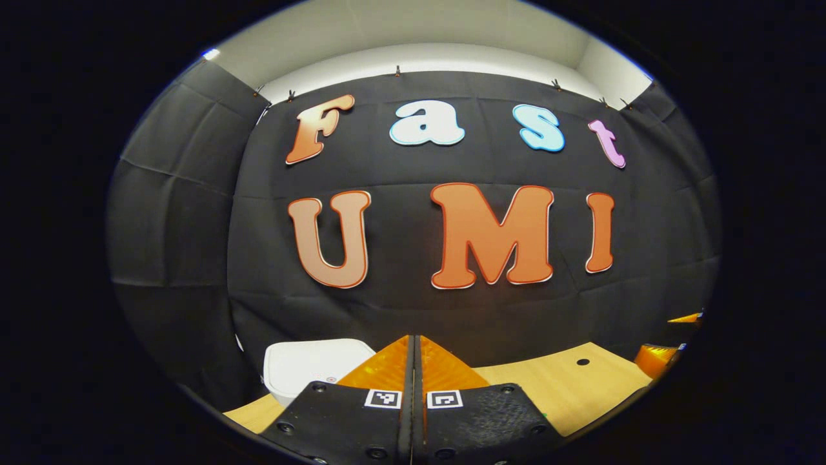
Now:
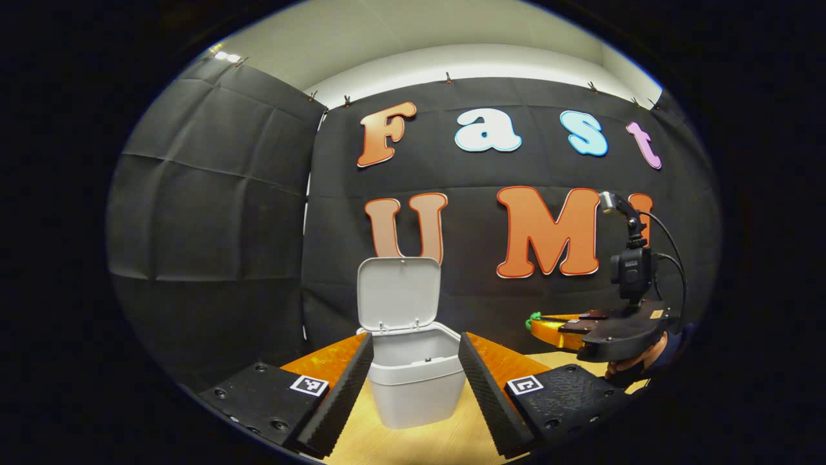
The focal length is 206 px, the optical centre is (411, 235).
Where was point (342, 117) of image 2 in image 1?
[282, 112]
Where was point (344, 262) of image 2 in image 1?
[268, 269]
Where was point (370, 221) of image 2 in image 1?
[292, 224]
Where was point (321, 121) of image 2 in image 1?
[261, 116]
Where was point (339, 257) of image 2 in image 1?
[266, 264]
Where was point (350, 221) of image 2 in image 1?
[274, 223]
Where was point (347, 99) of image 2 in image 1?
[291, 94]
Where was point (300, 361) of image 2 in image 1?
on the gripper
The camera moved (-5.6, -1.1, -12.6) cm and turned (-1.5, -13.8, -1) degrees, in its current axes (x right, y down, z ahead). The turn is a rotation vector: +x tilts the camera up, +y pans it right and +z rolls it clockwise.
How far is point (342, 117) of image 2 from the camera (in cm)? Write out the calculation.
Match in image 1: (282, 112)
Lens distortion: too large to triangulate
Depth by eye ≈ 93.0 cm
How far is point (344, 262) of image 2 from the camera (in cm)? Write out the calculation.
Match in image 1: (268, 269)
Lens distortion: too large to triangulate
Depth by eye ≈ 83.3 cm
